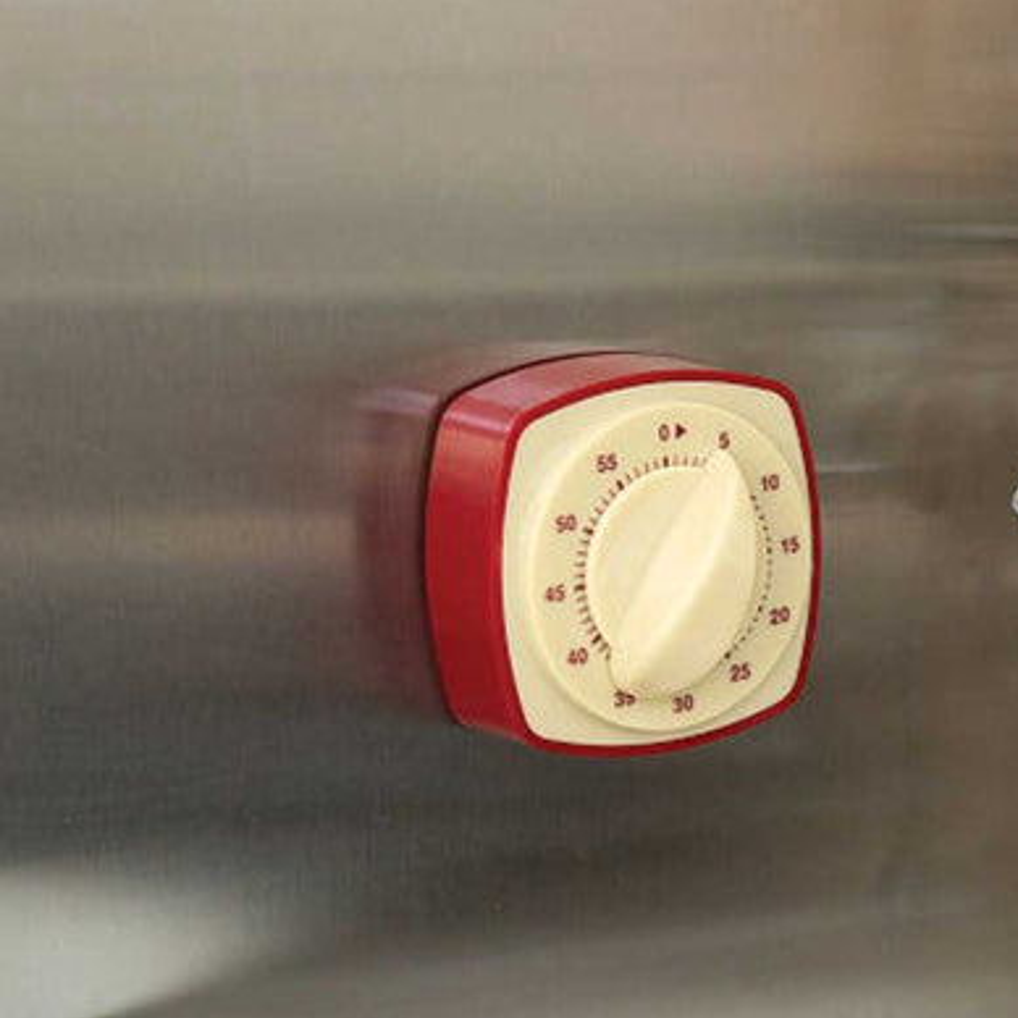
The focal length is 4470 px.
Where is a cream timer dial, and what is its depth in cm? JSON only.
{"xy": [649, 557], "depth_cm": 84.4}
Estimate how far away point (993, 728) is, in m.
0.944
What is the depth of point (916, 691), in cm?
93.2
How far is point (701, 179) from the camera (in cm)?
88.5
